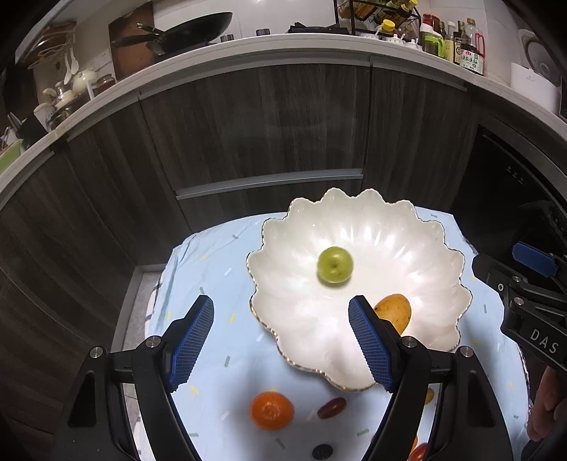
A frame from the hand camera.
From this vantage point, how far off is the light blue confetti-print cloth seen at [226, 269]?
Looks like 327 mm.
From this vantage point, how far off is the white scalloped fruit bowl seen at [436, 248]?
Looks like 258 mm.
From this vantage point, how far off is the point at [439, 97]?
Looks like 394 mm.
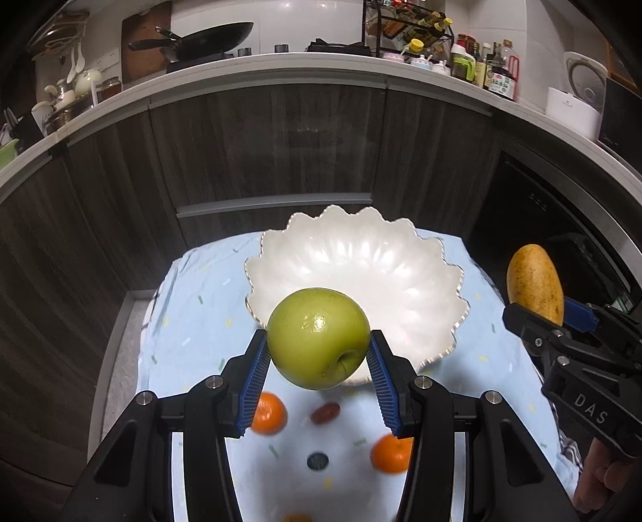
From this vantage point, how far off is the smooth green apple seen at [317, 338]?
Looks like 94 mm.
From this vantage point, how far off is the point at [360, 272]?
Looks like 381 mm.
From this vantage point, how far off is the scalloped white bowl seen at [421, 277]?
Looks like 349 mm.
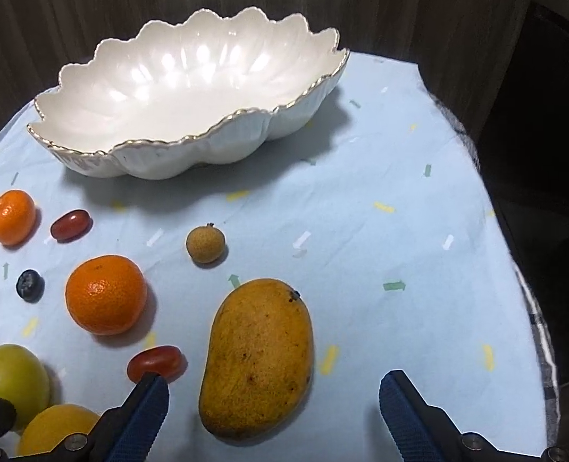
From this vantage point, how far off is the yellow mango seen at [257, 357]?
Looks like 126 mm.
From this vantage point, how far off is the point at [5, 201]?
Looks like 190 mm.
From this vantage point, how far off is the point at [318, 297]?
Looks like 177 mm.
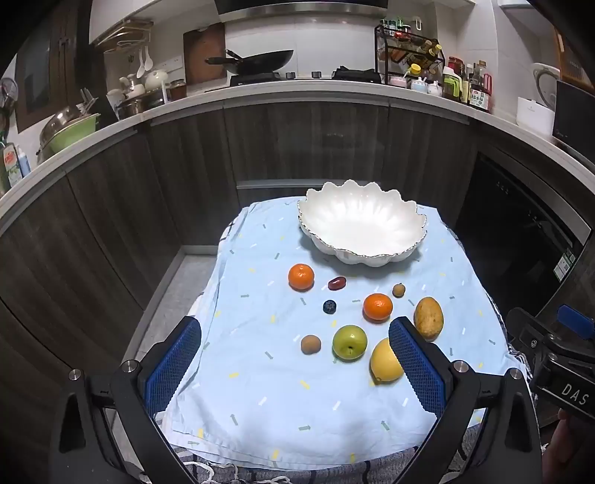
From this vantage point, how far off is the green apple seen at [349, 342]?
Looks like 275 mm.
From this vantage point, how far off is the point at [334, 307]?
Looks like 354 mm.
From this vantage point, how far off is the point at [278, 351]?
Looks like 309 mm.
